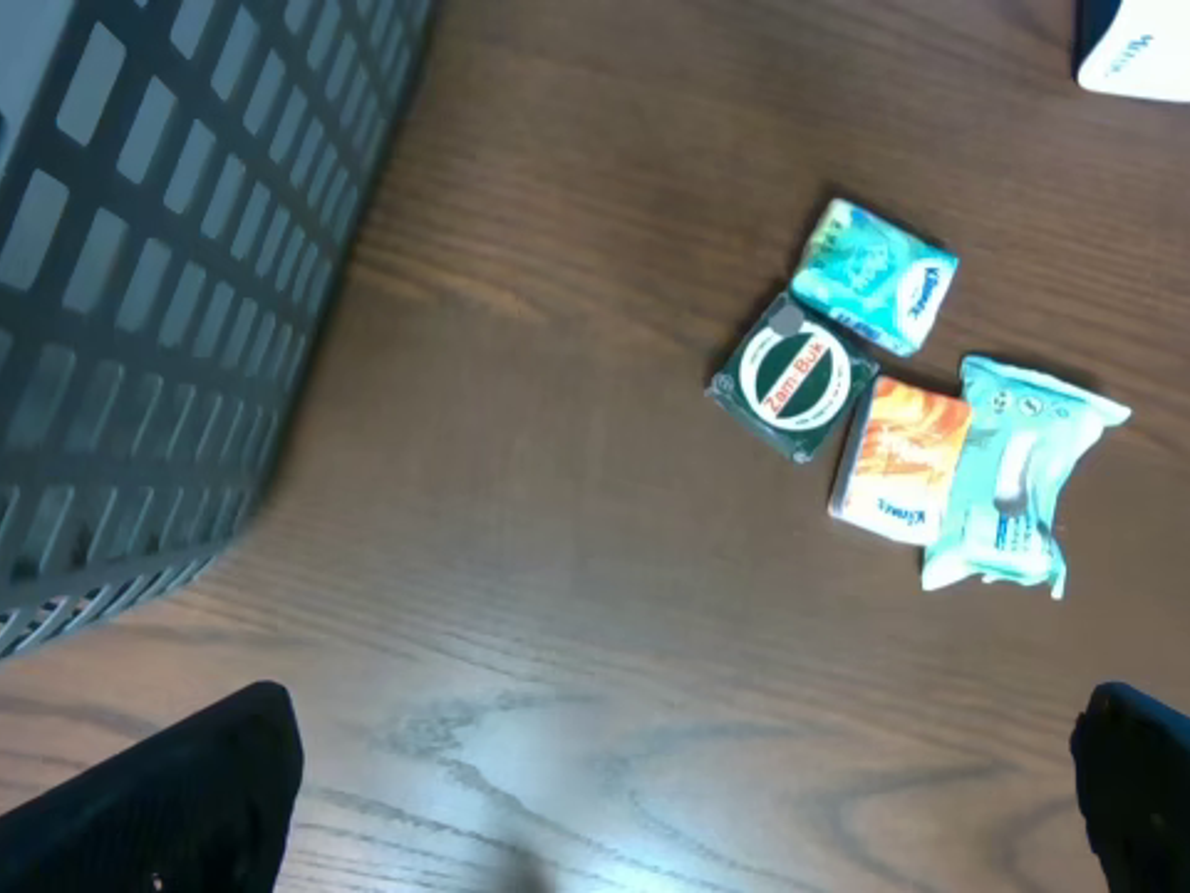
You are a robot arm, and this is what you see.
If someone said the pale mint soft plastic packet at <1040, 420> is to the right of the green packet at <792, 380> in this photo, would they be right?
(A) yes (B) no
(A) yes
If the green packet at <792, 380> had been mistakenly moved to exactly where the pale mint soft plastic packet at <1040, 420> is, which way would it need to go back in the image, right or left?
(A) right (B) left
(B) left
